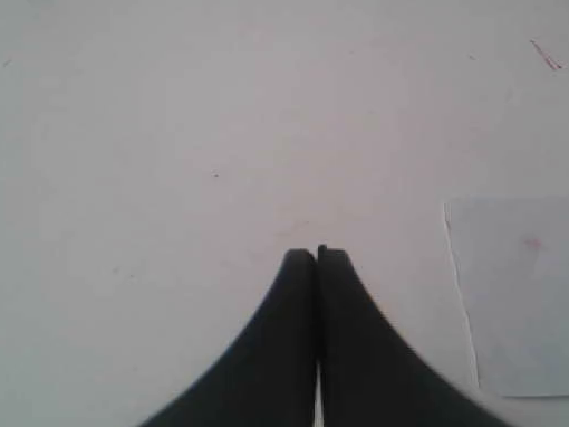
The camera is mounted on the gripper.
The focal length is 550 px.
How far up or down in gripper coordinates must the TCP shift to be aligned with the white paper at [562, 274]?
down by 8.0 centimetres
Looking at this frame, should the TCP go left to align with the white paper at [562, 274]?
no
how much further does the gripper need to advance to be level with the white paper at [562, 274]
about 12.4 centimetres
